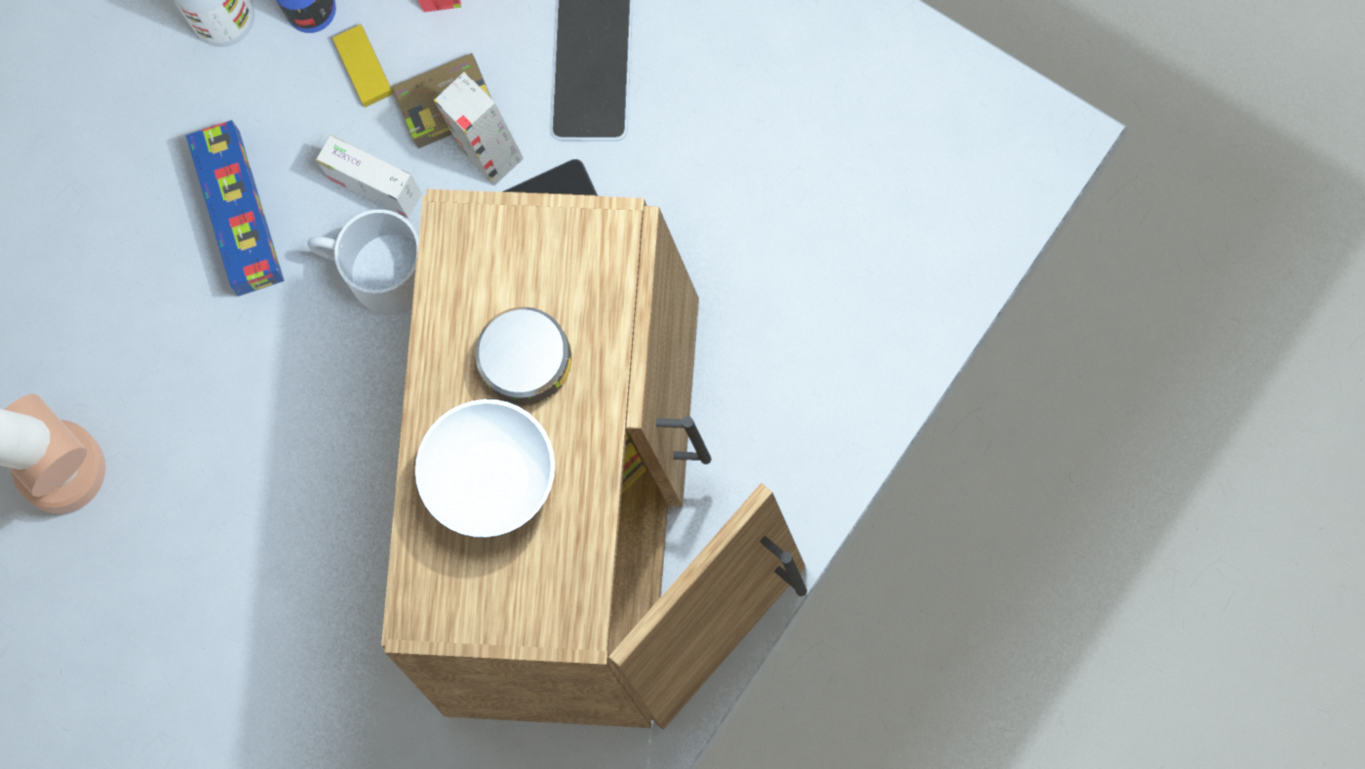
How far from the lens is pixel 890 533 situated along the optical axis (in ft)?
18.203

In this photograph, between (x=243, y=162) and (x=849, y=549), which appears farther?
(x=849, y=549)

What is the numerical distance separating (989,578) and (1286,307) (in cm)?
45.5

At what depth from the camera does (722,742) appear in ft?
18.087

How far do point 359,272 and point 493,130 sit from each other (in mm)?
224

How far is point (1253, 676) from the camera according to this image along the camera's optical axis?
17.918 ft

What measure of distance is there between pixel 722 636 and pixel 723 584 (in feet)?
0.502

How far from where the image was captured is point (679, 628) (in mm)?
4510

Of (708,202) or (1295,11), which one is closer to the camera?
(708,202)

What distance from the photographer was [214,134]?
16.075 feet

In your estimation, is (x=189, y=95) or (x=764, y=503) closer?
(x=764, y=503)

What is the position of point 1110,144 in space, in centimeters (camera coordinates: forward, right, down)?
(483.2, 41.9, -23.5)

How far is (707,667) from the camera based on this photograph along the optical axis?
4712mm

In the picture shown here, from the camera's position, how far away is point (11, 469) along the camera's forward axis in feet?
15.624

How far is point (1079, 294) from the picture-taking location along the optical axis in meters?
5.589

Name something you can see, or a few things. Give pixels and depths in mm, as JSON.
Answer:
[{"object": "box", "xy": [369, 176], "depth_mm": 4838}, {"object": "mug", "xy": [375, 260], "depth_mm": 4887}]

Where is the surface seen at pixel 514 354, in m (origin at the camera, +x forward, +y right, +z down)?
(4.468, -0.153, -0.027)

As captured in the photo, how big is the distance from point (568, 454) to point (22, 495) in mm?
658
